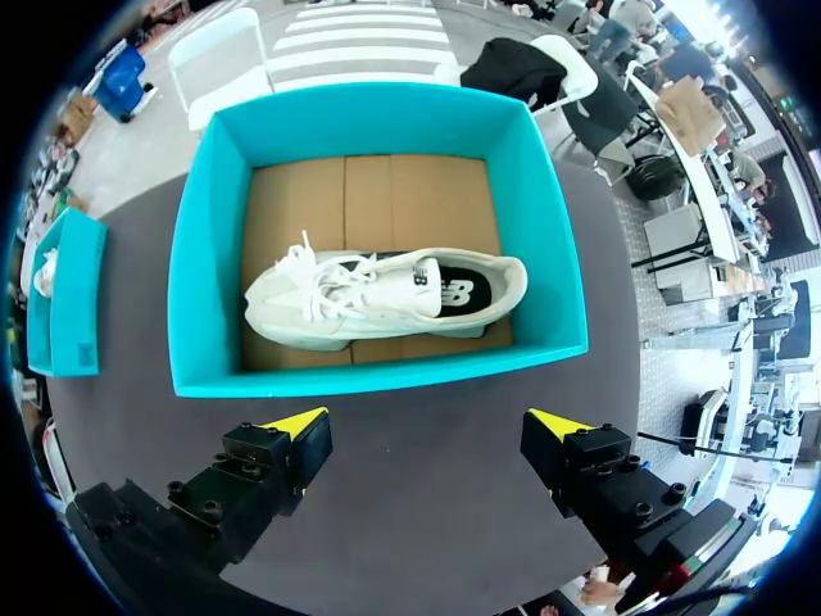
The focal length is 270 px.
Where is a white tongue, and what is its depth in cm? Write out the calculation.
Pixel: (412, 288)
Endpoints: (358, 288), (440, 288)
Size in the image = 440 - 358 = 82 px
True size ≈ 7.1 cm
Depth = focal length × true size / size in the image = 270 × 7.1 / 82 = 23.4 cm
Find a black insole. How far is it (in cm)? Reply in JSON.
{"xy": [466, 289], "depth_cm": 27.4}
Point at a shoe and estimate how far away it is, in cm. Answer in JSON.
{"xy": [321, 300], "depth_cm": 22.2}
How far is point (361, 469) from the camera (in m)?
0.30
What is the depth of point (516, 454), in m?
0.34
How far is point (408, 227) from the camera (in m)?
0.33
